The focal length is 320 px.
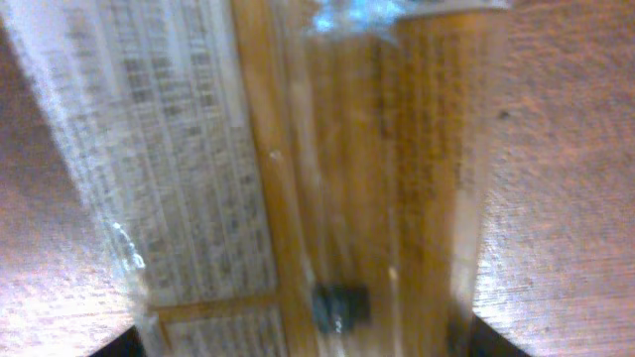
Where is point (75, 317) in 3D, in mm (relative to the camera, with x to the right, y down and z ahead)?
(-77, 45, 103)

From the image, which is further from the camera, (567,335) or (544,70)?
(567,335)

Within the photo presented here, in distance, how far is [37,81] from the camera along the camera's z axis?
0.077 m

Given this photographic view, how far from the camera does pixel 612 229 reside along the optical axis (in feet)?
0.294

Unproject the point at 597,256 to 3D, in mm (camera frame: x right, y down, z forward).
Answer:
(82, 23, 93)

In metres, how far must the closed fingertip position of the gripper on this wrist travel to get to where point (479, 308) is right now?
0.052

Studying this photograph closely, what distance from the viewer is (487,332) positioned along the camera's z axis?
0.208 ft

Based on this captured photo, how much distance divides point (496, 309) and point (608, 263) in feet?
0.112

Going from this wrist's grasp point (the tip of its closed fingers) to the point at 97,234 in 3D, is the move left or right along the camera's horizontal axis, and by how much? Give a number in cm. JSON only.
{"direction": "left", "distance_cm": 6.2}

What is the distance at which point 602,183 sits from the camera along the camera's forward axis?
85 millimetres

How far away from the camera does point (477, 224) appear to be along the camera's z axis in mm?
89

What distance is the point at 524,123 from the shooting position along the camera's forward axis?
0.079 metres

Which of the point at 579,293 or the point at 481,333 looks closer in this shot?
the point at 481,333

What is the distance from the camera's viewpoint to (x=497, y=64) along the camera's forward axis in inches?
2.91

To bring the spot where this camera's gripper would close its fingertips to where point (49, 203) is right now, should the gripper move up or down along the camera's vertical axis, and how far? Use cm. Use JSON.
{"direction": "up", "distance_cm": 2.8}

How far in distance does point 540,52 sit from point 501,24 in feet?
0.040

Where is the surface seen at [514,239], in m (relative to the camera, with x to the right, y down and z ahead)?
(0.057, 0.018, 0.091)

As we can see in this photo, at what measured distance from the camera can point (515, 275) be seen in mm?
95

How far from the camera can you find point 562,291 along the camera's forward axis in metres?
0.097

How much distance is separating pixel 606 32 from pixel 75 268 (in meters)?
0.152

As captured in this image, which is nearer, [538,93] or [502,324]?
[538,93]

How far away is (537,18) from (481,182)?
4.0cm

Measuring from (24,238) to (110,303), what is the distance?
3.1cm

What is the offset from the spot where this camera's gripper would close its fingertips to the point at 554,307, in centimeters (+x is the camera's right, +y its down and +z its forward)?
(7.5, 0.6, 0.4)

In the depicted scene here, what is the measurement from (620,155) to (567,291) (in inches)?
1.69
